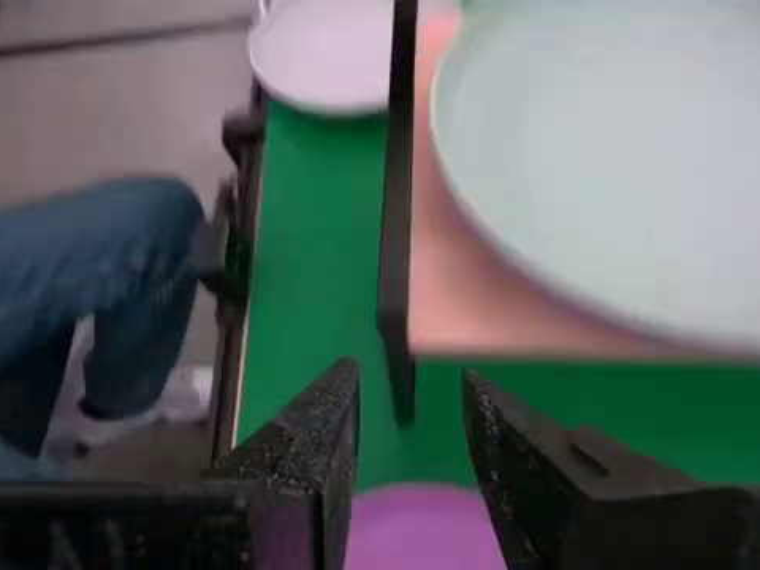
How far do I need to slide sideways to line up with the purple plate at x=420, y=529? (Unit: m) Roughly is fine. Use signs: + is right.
0.03
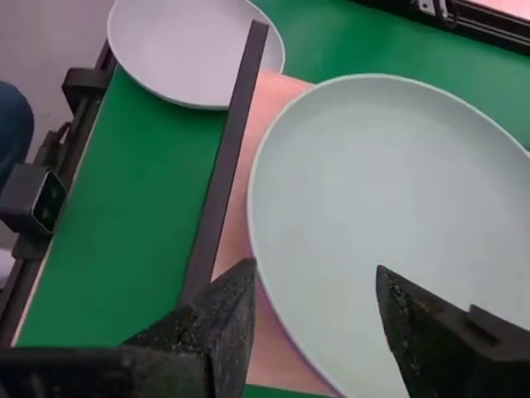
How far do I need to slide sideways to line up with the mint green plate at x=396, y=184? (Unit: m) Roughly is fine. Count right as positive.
0.07
